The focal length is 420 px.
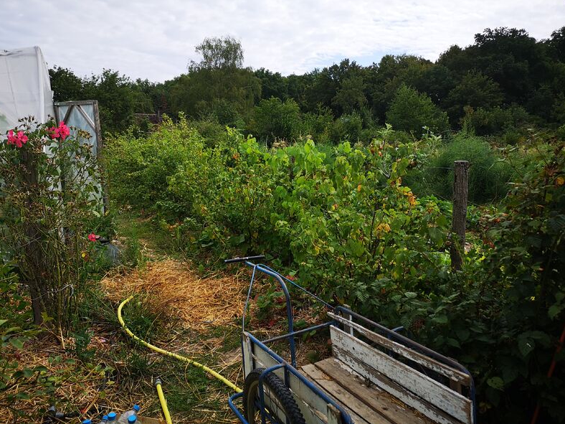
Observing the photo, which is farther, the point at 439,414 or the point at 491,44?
the point at 491,44

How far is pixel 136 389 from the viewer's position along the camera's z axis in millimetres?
3254

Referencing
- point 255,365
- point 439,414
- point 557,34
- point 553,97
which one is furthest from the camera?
point 557,34

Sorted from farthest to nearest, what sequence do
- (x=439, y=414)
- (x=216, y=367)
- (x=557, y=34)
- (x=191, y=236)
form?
1. (x=557, y=34)
2. (x=191, y=236)
3. (x=216, y=367)
4. (x=439, y=414)

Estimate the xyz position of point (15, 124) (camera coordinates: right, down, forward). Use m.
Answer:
(-3.57, -1.17, 5.58)

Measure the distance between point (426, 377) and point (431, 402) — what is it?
126mm

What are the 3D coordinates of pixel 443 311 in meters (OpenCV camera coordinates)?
(0.94, 0.58, 2.43)

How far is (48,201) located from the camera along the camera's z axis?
3413 mm

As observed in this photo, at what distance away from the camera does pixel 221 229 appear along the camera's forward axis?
5.90m

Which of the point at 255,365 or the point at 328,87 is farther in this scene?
the point at 328,87

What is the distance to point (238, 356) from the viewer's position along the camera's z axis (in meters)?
3.75

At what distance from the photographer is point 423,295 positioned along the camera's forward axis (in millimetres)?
3127

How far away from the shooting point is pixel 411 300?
8.92 ft

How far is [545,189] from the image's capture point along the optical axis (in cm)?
206

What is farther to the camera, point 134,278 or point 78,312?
point 134,278

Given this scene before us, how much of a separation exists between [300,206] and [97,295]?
2346mm

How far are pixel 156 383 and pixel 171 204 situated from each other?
536 cm

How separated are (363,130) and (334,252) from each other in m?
21.1

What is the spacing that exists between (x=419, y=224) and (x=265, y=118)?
17075mm

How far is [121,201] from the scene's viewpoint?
32.9 feet

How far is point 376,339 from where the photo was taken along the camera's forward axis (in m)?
2.06

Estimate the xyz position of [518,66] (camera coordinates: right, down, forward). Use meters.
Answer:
(19.74, -12.20, 35.06)

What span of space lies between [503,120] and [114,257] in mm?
28864
